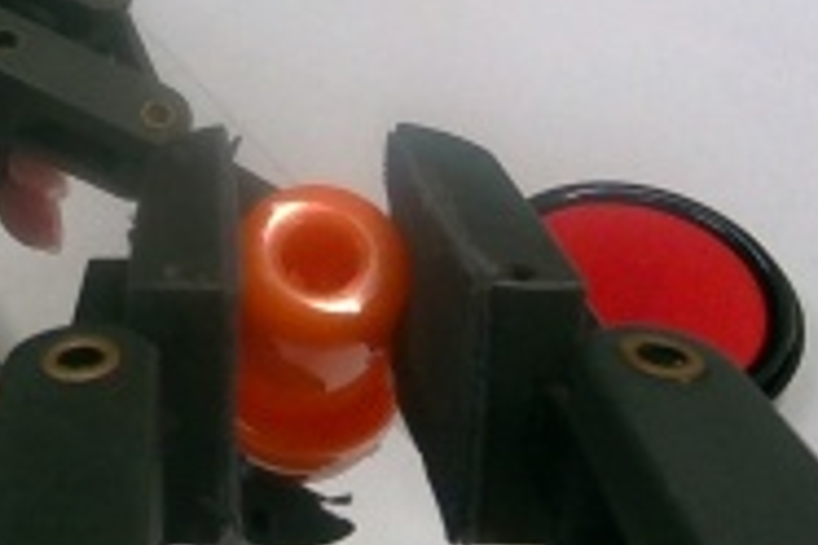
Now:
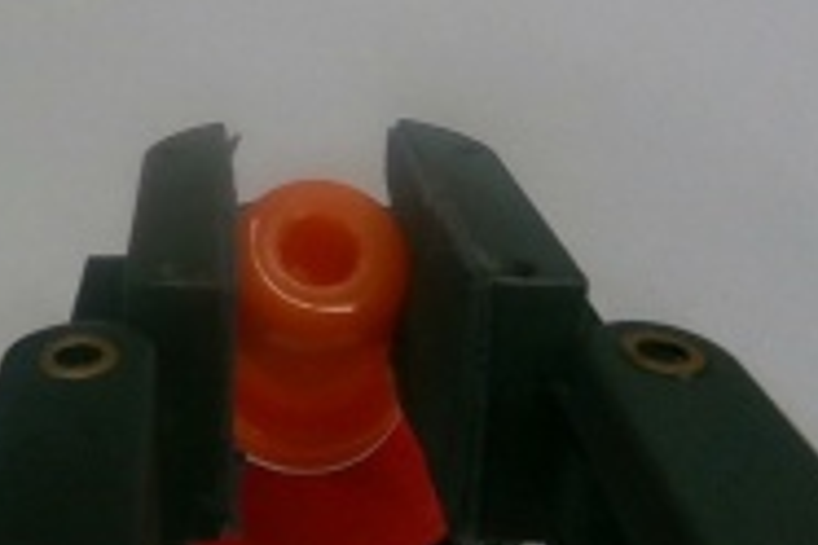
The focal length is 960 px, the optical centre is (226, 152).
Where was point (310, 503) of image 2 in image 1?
hidden
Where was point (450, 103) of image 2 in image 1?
[702, 142]
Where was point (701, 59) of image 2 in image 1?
out of view
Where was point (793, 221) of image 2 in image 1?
out of view
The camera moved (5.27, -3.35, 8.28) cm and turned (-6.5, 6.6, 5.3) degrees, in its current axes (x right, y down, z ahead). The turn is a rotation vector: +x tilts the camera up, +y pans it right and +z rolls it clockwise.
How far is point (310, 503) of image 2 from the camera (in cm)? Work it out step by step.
Same point in image 1: hidden, so can't triangulate
Depth by eye: about 12.4 cm
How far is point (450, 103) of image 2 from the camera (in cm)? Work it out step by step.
Same point in image 1: (702, 142)
Lens distortion: small
Corrected for the turn = (702, 142) rotated by (6.5, -6.6, -5.3) degrees = (567, -2)
Shift in x = 567 - 450 = 117 px
Pixels from centre = 567 - 226 = 341 px
Depth = (focal length * move right - pixels from centre * move ahead) / shift = (960 * 5.27 - 341 * 8.28) / 117 = (5059.2 - 2823.48) / 117 = 2235.72 / 117 = 19.1 cm
